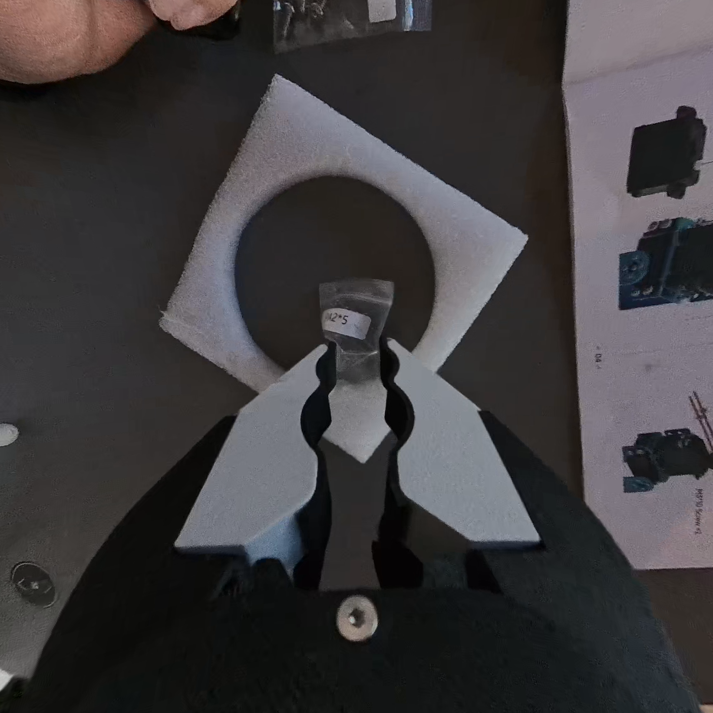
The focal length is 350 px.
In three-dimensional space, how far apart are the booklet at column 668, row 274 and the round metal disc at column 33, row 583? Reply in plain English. Straight line: 392 mm.
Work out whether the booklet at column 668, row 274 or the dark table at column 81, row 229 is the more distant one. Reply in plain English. The dark table is more distant.
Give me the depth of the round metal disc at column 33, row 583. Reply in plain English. 226 mm or so.
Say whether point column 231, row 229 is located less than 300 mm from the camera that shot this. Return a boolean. True
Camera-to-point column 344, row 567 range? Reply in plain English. Somewhere near 186 mm.
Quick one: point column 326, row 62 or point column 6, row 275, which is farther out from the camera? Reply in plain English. Point column 6, row 275 is more distant.
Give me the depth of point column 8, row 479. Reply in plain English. The depth is 216 mm.
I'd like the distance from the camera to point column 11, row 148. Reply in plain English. That's 180 mm.
